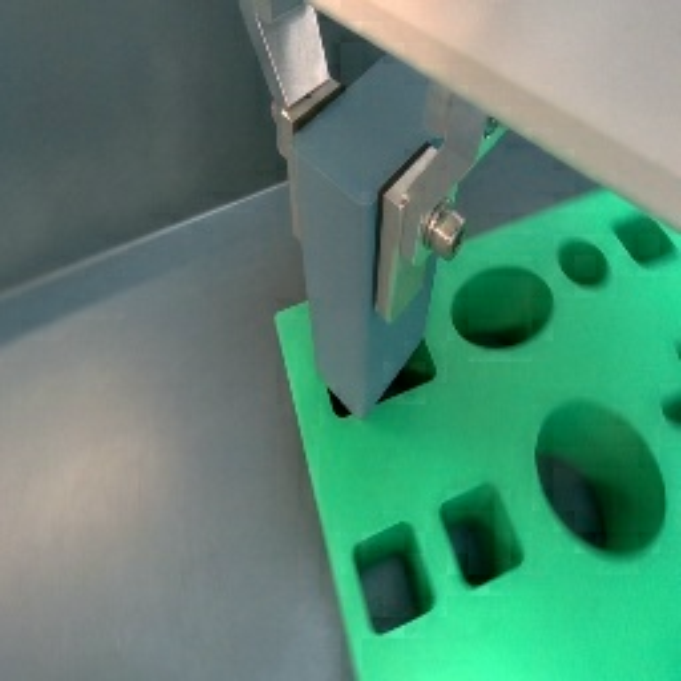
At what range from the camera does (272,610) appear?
0.21m

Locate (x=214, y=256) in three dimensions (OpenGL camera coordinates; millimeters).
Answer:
(-87, 46, -304)

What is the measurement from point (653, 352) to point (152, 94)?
0.30m

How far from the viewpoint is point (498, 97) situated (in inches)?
2.79

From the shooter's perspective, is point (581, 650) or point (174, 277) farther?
point (174, 277)

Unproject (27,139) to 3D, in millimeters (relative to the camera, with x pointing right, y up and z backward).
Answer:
(-185, 91, -249)

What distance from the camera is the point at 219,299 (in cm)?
28.7

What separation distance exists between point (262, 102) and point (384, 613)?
0.25 metres

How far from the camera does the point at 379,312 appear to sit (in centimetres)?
13.8

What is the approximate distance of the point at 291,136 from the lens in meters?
0.12

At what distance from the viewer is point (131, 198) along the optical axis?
293mm

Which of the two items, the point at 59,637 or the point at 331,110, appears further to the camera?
the point at 59,637

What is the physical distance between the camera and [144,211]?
11.89 inches

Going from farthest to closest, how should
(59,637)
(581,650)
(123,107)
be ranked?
1. (123,107)
2. (59,637)
3. (581,650)

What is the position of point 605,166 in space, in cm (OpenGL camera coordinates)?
(4.3, 2.1, -6.5)

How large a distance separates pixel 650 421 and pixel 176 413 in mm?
248

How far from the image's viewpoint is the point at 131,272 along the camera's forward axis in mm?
300

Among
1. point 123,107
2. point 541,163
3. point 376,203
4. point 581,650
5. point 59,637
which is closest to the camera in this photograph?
point 376,203

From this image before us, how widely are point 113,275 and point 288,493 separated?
0.597ft

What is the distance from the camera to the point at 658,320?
20.8 cm

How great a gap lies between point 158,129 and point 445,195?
23.2 cm

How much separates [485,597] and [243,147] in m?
0.26

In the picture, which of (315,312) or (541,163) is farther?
(541,163)
